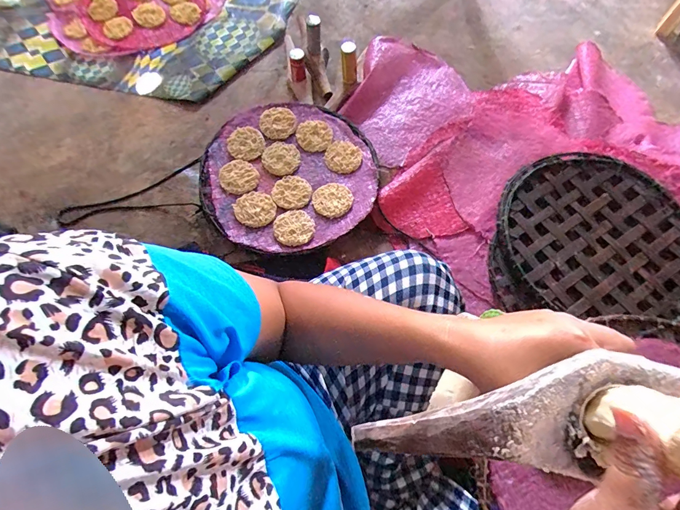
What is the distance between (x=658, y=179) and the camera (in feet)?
2.370

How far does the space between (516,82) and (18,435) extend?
1021 mm

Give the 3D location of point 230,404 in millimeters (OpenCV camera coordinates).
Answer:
(-67, 92, 218)

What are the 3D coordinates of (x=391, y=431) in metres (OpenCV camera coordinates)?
(0.028, 0.096, 0.195)

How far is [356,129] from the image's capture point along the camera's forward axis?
30.85 inches

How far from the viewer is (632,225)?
68.5 cm

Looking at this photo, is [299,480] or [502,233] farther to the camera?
[502,233]

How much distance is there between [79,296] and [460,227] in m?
0.661

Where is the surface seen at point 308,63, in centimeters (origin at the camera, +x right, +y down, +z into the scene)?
(-7.6, -47.0, 87.3)

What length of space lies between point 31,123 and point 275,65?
54.6 cm

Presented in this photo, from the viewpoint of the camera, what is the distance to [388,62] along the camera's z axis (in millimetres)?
865

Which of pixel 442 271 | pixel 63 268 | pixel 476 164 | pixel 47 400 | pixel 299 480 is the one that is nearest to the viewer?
pixel 47 400

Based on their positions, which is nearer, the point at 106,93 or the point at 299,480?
the point at 299,480

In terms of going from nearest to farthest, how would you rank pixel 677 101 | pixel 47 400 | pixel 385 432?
1. pixel 47 400
2. pixel 385 432
3. pixel 677 101

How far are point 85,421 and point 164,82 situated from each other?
3.020 feet

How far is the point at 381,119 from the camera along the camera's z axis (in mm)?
839

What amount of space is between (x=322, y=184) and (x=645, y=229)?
630 mm

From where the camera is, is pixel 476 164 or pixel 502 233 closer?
pixel 502 233

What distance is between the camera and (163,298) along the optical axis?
0.660ft

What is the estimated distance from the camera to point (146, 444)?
177 millimetres

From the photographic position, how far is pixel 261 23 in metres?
0.933

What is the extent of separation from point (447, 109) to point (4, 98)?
3.164 ft

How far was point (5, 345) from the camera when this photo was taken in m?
0.145
